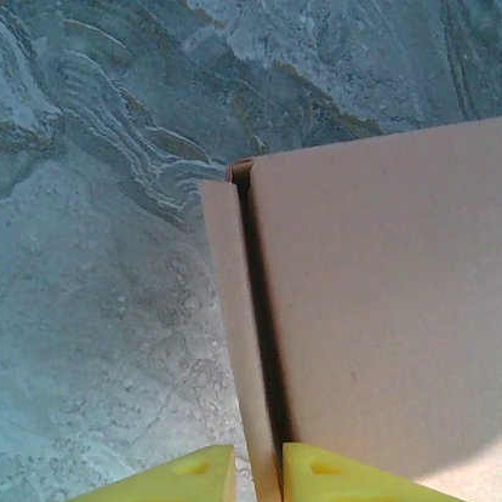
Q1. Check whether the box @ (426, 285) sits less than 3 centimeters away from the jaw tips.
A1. no

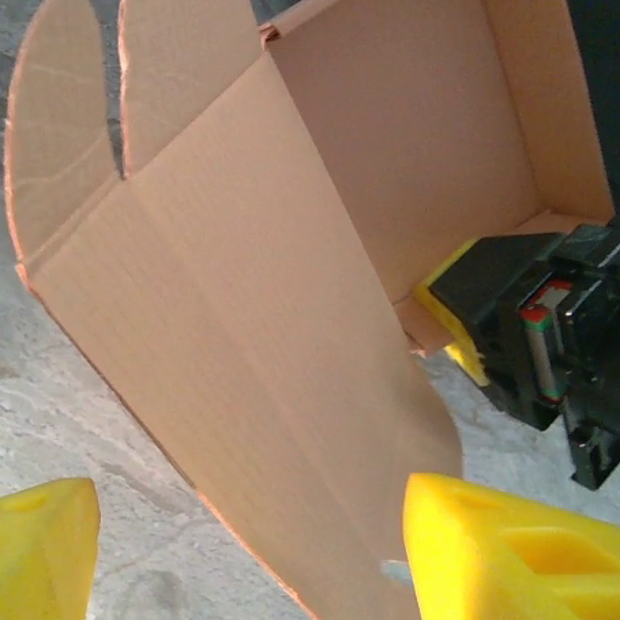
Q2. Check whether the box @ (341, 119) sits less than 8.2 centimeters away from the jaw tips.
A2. no

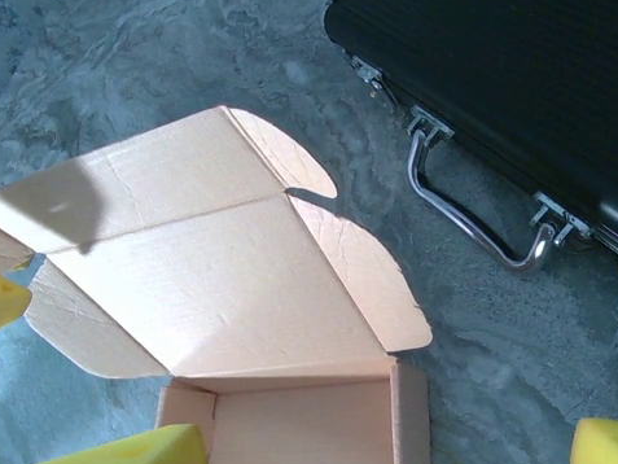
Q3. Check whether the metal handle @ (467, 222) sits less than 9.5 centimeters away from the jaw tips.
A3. no

